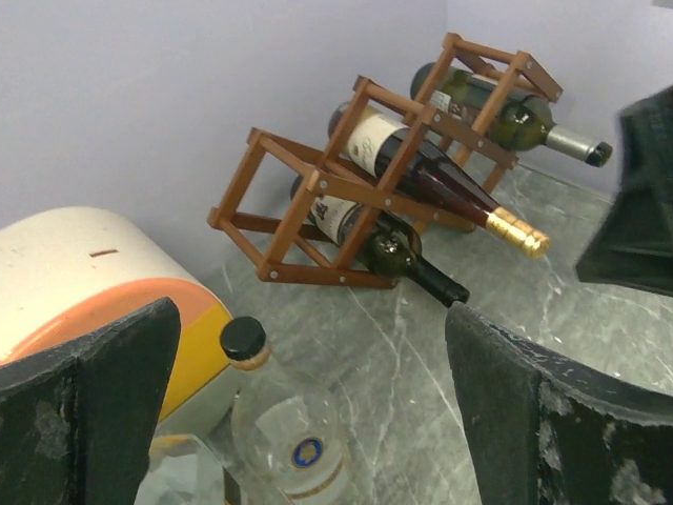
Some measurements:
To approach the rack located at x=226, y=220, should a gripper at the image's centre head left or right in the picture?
left
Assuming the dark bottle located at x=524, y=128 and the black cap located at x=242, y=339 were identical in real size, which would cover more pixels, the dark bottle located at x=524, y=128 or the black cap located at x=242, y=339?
the black cap
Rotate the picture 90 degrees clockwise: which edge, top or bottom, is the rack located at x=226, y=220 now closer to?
top
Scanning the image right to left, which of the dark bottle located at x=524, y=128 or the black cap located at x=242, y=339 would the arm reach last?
the black cap
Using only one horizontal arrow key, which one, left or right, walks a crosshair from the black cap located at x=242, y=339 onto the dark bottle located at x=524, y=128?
right
